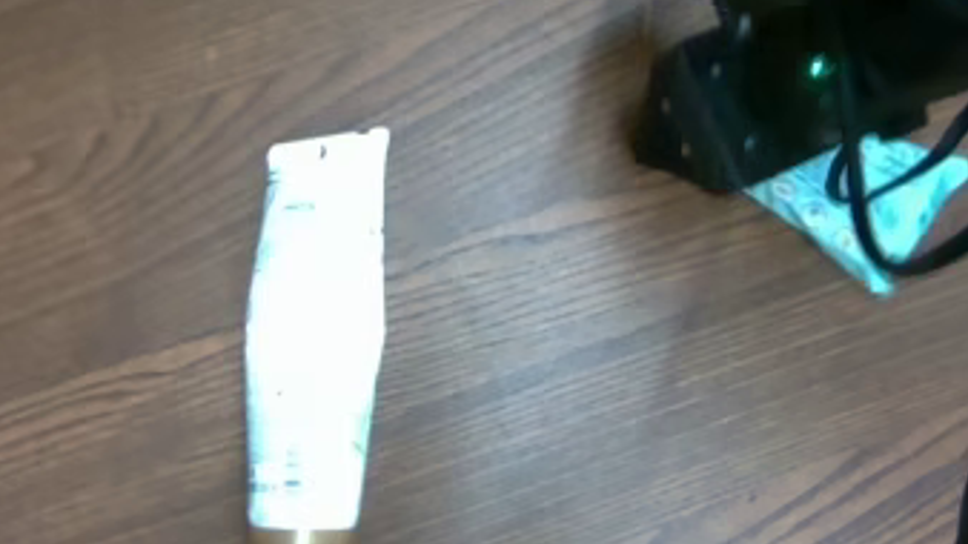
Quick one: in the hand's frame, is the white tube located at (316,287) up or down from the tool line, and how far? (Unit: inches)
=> Down 7.1 in.
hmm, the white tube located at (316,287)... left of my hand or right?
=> Left.
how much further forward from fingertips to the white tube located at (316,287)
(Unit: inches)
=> 11.9 in.
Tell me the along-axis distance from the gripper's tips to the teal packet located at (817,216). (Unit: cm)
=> 34.5 cm.
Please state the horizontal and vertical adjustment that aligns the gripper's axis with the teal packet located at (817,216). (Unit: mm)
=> Right 186 mm; down 165 mm.
